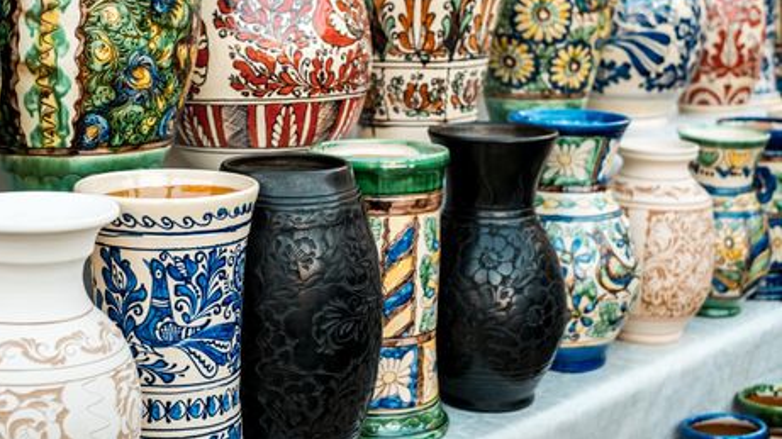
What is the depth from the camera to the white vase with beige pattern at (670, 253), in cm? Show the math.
Edge pixels: (660, 137), (669, 342)
Physical size parallel to the image plane ≈ 20.8 cm
Size in pixels = sqrt((669 - 660)^2 + (342 - 137)^2) = 205 px
Focal length ≈ 1910 px
Depth = focal length * physical size / size in pixels = 1910 * 20.8 / 205 = 193.8 cm
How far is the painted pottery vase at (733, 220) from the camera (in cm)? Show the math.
Edge pixels: (715, 124), (736, 314)
Physical size parallel to the image plane ≈ 20.7 cm
Size in pixels = sqrt((736 - 715)^2 + (314 - 124)^2) = 191 px
Depth = focal length * physical size / size in pixels = 1910 * 20.7 / 191 = 207.0 cm
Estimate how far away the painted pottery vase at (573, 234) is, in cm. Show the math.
Edge pixels: (555, 108), (600, 367)
Physical size parallel to the image plane ≈ 25.2 cm
Size in pixels = sqrt((600 - 555)^2 + (367 - 108)^2) = 263 px
Depth = focal length * physical size / size in pixels = 1910 * 25.2 / 263 = 183.0 cm
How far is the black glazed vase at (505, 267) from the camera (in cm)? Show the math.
Edge pixels: (494, 123), (504, 411)
Physical size parallel to the image plane ≈ 25.4 cm
Size in pixels = sqrt((504 - 494)^2 + (411 - 123)^2) = 288 px
Depth = focal length * physical size / size in pixels = 1910 * 25.4 / 288 = 168.5 cm
